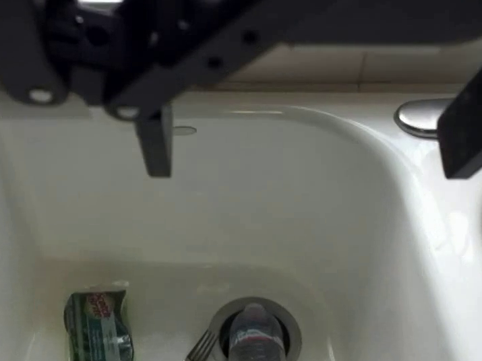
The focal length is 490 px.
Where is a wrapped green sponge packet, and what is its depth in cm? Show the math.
Position in the image: (100, 340)
Edges: (68, 345), (132, 341)
Size in the image = √((132 - 68)² + (345 - 341)²) = 64 px
Physical size ≈ 5.0 cm
Distance = focal length × physical size / size in the image = 490 × 5.0 / 64 = 38.3 cm
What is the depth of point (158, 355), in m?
0.398
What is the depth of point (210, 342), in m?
0.403
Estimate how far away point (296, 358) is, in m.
0.396
